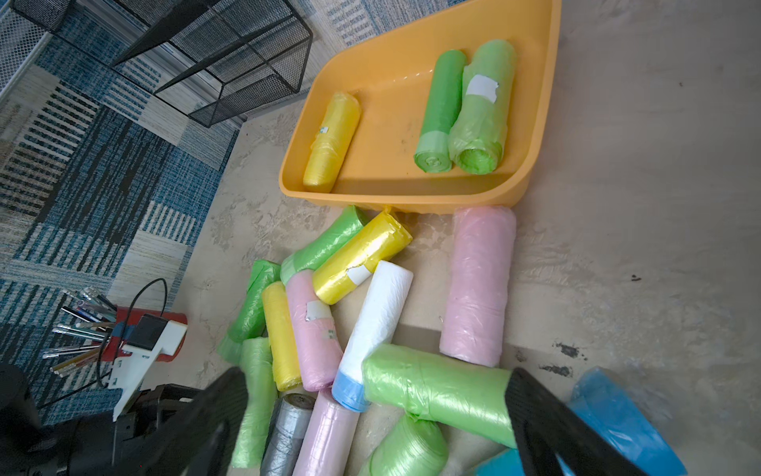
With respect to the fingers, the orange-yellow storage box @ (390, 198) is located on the right.
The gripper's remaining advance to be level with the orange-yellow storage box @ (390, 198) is 21.1 centimeters.
